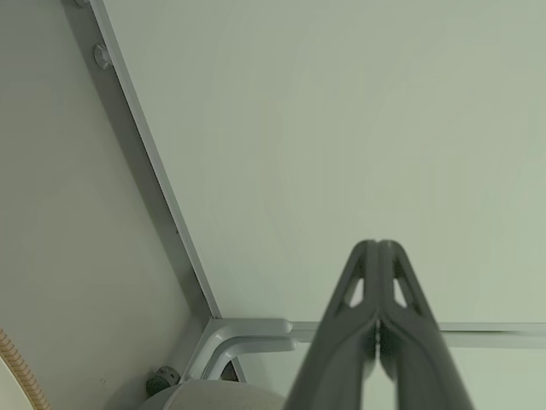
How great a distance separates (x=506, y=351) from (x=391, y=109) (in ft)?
1.927

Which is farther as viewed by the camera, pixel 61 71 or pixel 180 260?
pixel 180 260

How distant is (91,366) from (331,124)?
0.545m

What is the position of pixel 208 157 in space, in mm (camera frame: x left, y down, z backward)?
(104, -79, -750)

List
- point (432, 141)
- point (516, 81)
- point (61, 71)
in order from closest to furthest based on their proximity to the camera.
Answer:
point (516, 81), point (432, 141), point (61, 71)

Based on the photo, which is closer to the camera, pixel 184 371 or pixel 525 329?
pixel 525 329

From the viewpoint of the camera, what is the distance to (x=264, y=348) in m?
0.986

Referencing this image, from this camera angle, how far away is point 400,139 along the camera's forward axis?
637 mm

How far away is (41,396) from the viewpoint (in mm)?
441

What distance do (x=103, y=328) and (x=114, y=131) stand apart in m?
0.336

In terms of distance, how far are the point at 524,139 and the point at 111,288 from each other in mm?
720

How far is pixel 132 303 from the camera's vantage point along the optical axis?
2.714 ft

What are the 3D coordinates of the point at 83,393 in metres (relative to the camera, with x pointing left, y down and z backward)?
(0.293, 0.295, -0.704)

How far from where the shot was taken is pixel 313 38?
1.958 feet

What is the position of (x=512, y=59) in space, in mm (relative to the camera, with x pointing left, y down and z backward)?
(-321, -201, -522)

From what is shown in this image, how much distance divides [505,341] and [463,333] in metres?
0.091

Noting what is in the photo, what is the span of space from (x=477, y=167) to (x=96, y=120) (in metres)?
0.623

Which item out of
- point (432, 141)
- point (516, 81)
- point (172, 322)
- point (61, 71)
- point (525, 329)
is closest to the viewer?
point (516, 81)

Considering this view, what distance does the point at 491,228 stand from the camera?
26.46 inches

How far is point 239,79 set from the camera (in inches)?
25.94

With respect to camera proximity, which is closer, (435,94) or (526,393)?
(435,94)

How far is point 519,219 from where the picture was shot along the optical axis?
64.6 centimetres

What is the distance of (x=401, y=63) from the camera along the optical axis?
57.7cm
